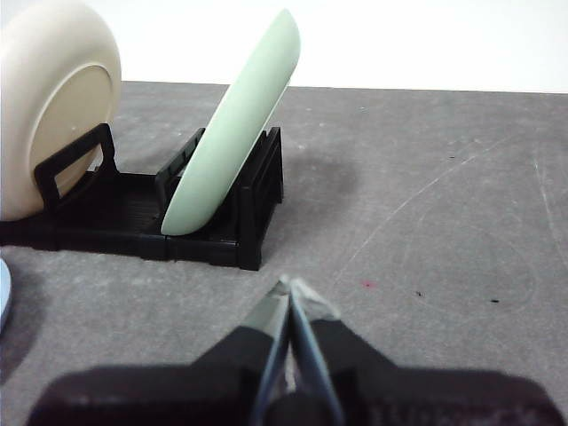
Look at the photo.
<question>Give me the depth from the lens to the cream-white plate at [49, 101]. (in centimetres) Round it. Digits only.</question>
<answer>29</answer>
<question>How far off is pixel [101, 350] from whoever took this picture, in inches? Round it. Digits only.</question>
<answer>10</answer>
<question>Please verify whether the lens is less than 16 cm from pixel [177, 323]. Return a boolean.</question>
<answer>False</answer>
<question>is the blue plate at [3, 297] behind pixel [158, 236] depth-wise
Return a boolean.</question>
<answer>False</answer>
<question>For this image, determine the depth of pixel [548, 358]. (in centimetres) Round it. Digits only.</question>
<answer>25</answer>
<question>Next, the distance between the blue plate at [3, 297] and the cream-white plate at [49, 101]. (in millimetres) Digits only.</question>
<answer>140</answer>
